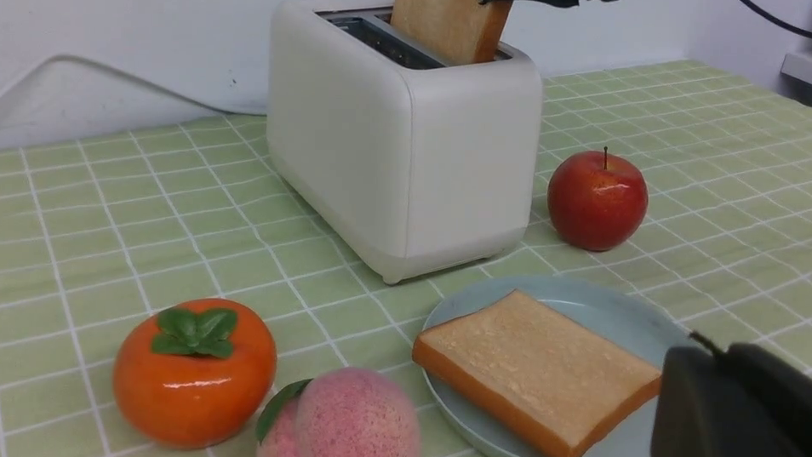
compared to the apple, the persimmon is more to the left in this shot.
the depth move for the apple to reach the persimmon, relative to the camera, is closer
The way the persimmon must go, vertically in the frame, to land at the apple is up.
